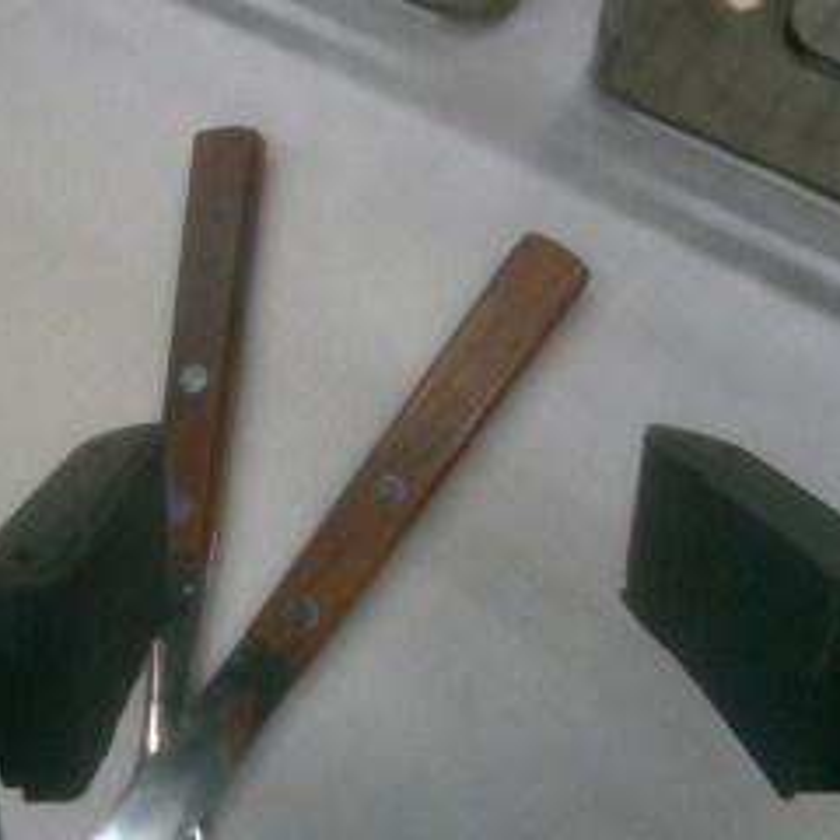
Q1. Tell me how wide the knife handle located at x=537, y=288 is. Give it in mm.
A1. Around 14mm

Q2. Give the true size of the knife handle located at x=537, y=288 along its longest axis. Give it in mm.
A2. Around 96mm

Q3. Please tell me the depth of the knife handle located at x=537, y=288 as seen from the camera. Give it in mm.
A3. Around 151mm

